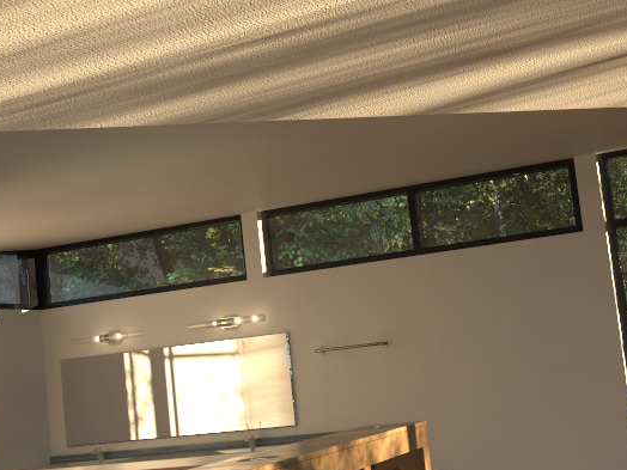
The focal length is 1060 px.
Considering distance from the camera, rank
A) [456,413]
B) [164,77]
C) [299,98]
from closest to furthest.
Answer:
[164,77], [299,98], [456,413]

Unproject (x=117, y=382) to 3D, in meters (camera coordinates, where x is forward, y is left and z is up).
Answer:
(8.10, 1.49, -1.12)

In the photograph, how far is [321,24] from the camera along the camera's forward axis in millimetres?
2747

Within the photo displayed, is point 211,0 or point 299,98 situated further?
point 299,98

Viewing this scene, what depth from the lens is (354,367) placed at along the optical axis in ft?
24.3

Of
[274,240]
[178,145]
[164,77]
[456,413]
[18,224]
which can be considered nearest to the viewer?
[164,77]

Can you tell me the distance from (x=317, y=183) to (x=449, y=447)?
7.11ft

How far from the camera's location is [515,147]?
565cm

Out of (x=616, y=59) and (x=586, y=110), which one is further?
(x=586, y=110)

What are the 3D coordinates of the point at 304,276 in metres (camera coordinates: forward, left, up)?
(7.60, 0.06, -0.30)

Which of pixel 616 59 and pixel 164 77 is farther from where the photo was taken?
pixel 616 59

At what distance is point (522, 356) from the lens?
6.95 meters

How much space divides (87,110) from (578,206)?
4.68m

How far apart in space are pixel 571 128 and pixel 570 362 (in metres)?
2.26

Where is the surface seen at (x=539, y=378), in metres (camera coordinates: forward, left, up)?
(6.89, -1.48, -0.94)

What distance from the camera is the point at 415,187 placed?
24.3 feet

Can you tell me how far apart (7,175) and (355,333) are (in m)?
3.93

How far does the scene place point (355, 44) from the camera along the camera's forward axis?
2.95 metres

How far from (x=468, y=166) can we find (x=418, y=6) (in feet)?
12.4

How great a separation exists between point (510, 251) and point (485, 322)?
503 mm

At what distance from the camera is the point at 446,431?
7.10 meters

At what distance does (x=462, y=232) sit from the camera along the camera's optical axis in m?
7.26

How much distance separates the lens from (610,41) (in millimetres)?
3510
